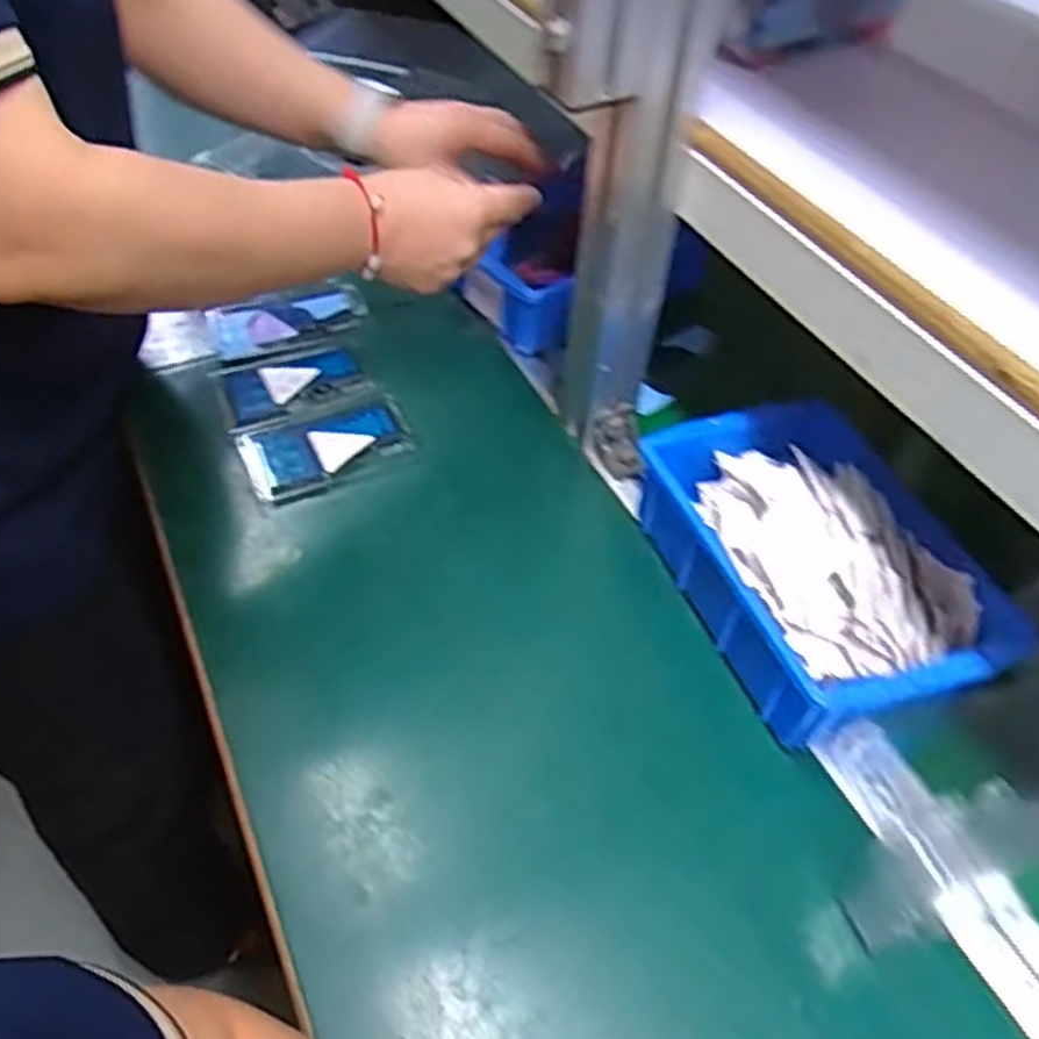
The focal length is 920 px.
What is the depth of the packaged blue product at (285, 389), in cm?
71.5
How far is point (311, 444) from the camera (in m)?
0.66
